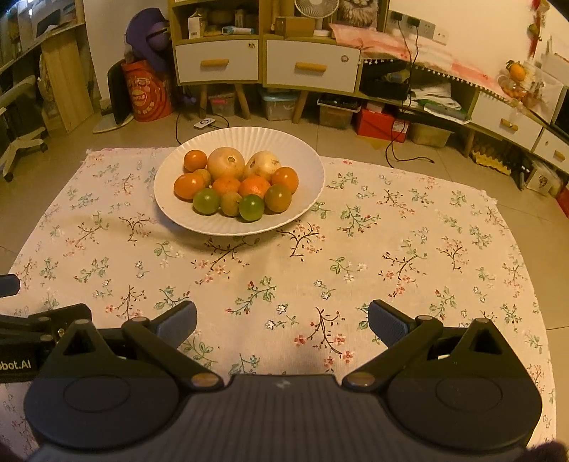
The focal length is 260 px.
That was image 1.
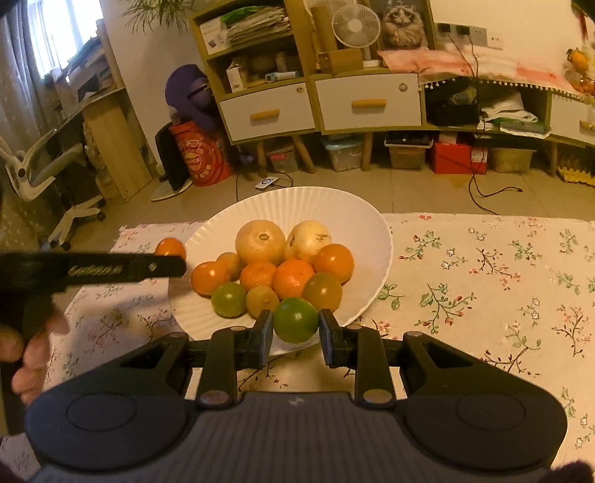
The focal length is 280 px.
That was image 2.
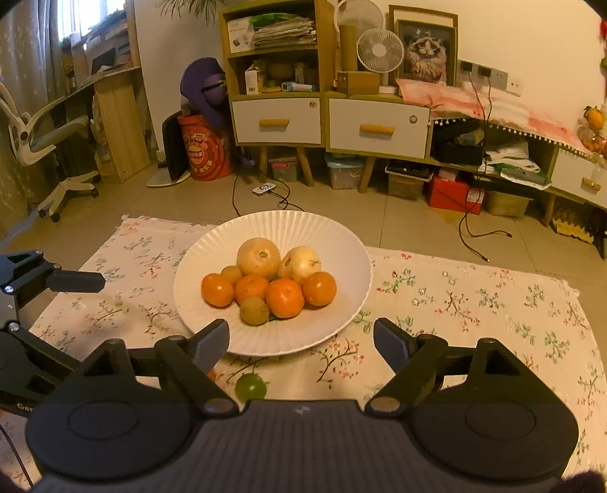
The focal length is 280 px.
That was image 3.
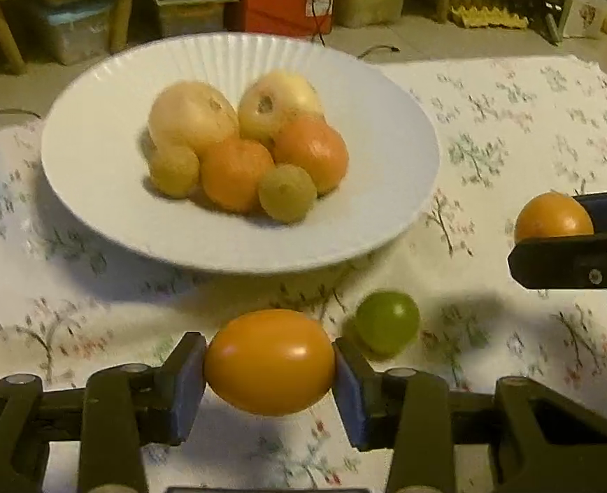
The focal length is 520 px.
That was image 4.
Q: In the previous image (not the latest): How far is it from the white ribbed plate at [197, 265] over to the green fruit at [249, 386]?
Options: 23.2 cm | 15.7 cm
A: 15.7 cm
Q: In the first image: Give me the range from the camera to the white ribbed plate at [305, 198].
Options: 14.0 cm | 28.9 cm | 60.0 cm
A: 28.9 cm
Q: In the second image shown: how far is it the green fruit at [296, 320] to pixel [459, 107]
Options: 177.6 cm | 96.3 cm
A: 96.3 cm
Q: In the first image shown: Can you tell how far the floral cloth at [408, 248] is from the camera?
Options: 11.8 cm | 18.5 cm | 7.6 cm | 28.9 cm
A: 28.9 cm
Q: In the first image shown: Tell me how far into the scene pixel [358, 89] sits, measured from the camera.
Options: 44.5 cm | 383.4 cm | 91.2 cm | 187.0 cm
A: 91.2 cm
